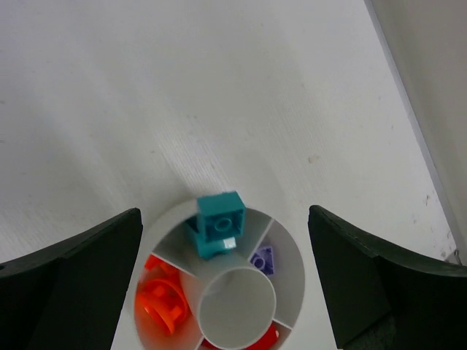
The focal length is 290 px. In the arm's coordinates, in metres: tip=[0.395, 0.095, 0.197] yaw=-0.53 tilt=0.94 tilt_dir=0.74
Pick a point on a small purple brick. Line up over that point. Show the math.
Small purple brick: pixel (263, 259)
Where the gripper would land: (195, 204)
Offset right in the picture: about 0.083 m
Offset up in the picture: about -0.064 m
Picture right, in the arm's axes = (cos(yaw), sin(yaw)) = (cos(-0.53), sin(-0.53)) = (0.863, -0.506)
Picture up, in the arm's axes = (-sin(yaw), cos(yaw)) = (0.506, 0.863)
Move = offset right * picture right + offset up * picture up = 0.083 * (0.863, -0.506) + (-0.064) * (0.506, 0.863) = (0.039, -0.097) m
Target = tip + move = (0.395, 0.095) + (0.039, -0.097) = (0.434, -0.002) m
Length of the move = sqrt(0.039^2 + (-0.097)^2) = 0.105 m
Lined up before moving (within 0.02 m)? 0.105 >= 0.02, so no
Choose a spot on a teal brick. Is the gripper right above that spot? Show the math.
Teal brick: pixel (219, 222)
Where the gripper would land: (195, 204)
Offset right in the picture: about 0.018 m
Offset up in the picture: about -0.015 m
Picture right, in the arm's axes = (cos(yaw), sin(yaw)) = (cos(-0.53), sin(-0.53)) = (0.863, -0.506)
Picture up, in the arm's axes = (-sin(yaw), cos(yaw)) = (0.506, 0.863)
Move = offset right * picture right + offset up * picture up = 0.018 * (0.863, -0.506) + (-0.015) * (0.506, 0.863) = (0.008, -0.022) m
Target = tip + move = (0.395, 0.095) + (0.008, -0.022) = (0.403, 0.073) m
Length of the move = sqrt(0.008^2 + (-0.022)^2) = 0.023 m
Lined up (within 0.02 m)? 0.023 >= 0.02, so no
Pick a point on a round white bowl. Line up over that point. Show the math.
Round white bowl: pixel (237, 310)
Where the gripper would land: (195, 204)
Offset right in the picture: about 0.040 m
Offset up in the picture: about -0.094 m
Picture right, in the arm's axes = (cos(yaw), sin(yaw)) = (cos(-0.53), sin(-0.53)) = (0.863, -0.506)
Picture up, in the arm's axes = (-sin(yaw), cos(yaw)) = (0.506, 0.863)
Move = offset right * picture right + offset up * picture up = 0.040 * (0.863, -0.506) + (-0.094) * (0.506, 0.863) = (-0.013, -0.101) m
Target = tip + move = (0.395, 0.095) + (-0.013, -0.101) = (0.382, -0.006) m
Length of the move = sqrt((-0.013)^2 + (-0.101)^2) = 0.102 m
Lined up before moving (within 0.02 m)? 0.102 >= 0.02, so no
